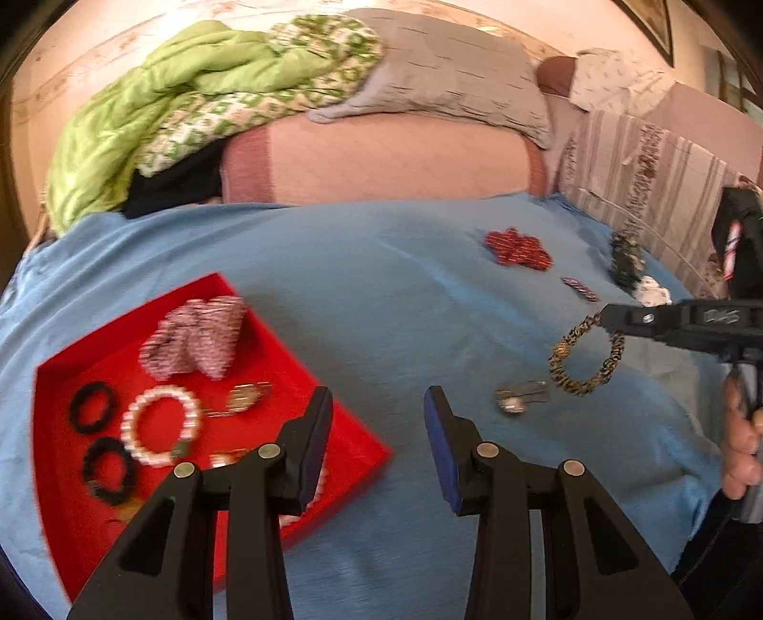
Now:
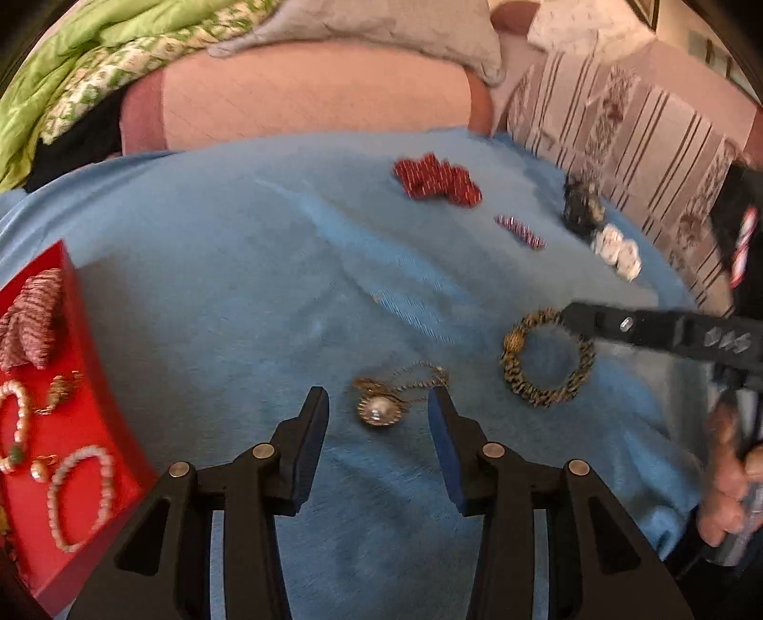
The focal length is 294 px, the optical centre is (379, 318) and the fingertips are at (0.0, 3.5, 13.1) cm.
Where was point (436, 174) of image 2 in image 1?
[517, 246]
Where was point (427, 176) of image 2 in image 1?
[511, 248]
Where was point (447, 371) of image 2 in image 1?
[546, 385]
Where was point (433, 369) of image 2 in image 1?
[535, 384]
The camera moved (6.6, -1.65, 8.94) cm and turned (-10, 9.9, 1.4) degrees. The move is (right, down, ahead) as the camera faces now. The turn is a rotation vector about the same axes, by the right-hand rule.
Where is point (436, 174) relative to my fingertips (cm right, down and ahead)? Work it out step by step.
Same point in image 1: (517, 246)
Lens distortion: too large to triangulate
Depth ≈ 27.8 cm
Right of the camera ≈ 6.0 cm
Down from the camera ≈ -15.1 cm
Offset = (right, down, depth) - fingertips = (6.0, -15.1, 27.8) - (0.0, 3.5, 13.1) = (6.0, -18.6, 14.7) cm
Is that point where the fingertips would close? no
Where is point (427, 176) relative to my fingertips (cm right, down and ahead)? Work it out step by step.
Same point in image 1: (511, 248)
Lens distortion: too large to triangulate
Depth ≈ 28.2 cm
Right of the camera ≈ 5.1 cm
Down from the camera ≈ -15.1 cm
Offset = (right, down, depth) - fingertips = (5.1, -15.1, 28.2) - (0.0, 3.5, 13.1) = (5.1, -18.6, 15.1) cm
Is that point where the fingertips would close? no
